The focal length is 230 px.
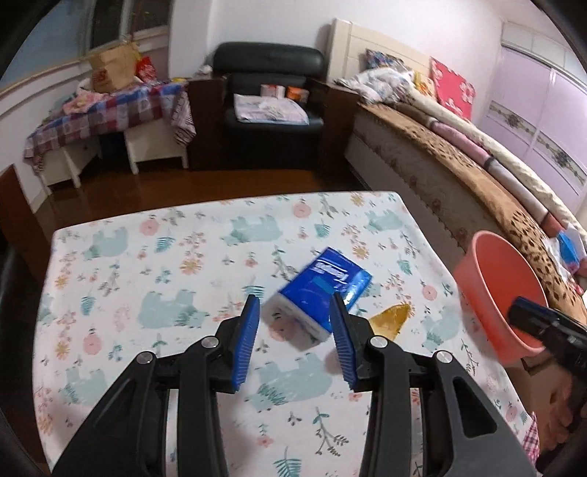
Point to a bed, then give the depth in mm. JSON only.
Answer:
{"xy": [459, 176], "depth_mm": 570}

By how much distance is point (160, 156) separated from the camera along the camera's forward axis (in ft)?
3.600

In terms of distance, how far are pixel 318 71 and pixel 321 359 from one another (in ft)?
5.721

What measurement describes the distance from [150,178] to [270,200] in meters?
1.190

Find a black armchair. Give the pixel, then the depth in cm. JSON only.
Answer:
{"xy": [269, 142], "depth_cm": 111.2}

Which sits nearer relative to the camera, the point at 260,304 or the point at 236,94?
the point at 260,304

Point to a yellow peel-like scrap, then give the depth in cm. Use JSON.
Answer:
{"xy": [390, 318], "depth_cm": 17.7}

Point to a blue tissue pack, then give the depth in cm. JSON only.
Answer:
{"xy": [323, 294], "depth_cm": 17.4}

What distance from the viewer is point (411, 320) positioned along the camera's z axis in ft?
0.642

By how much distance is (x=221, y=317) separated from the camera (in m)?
0.176

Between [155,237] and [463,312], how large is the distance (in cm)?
35.9

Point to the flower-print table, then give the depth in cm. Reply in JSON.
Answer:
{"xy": [165, 264], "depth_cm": 19.8}

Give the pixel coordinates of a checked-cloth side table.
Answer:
[106, 114]

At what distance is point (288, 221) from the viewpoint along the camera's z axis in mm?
263

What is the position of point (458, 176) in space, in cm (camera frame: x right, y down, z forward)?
(53.8, -21.4, 57.1)

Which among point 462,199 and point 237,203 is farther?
point 462,199

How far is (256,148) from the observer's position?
1124 millimetres

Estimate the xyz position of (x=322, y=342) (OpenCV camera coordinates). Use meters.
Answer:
(0.023, 0.082, 0.173)

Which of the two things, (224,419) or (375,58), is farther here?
(375,58)

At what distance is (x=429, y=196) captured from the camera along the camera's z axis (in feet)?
2.386

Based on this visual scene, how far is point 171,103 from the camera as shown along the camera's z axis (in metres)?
0.849

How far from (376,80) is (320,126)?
0.519m

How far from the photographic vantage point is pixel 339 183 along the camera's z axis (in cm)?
126.6
